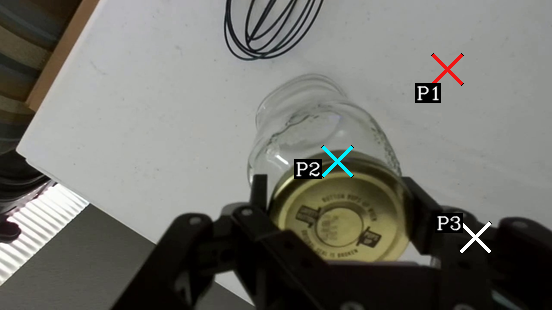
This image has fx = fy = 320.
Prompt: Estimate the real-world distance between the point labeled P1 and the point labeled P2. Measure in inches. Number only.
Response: 8.4

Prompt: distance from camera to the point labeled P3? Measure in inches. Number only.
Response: 4.0

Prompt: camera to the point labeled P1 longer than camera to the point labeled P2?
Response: Yes.

